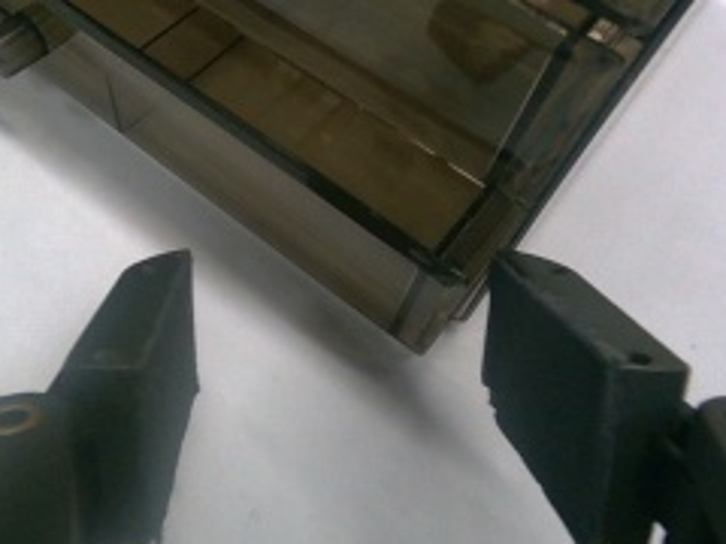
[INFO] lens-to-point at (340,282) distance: 5 inches
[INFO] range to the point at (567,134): 3 inches
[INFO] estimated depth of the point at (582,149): 4 inches
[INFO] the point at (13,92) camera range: 6 inches
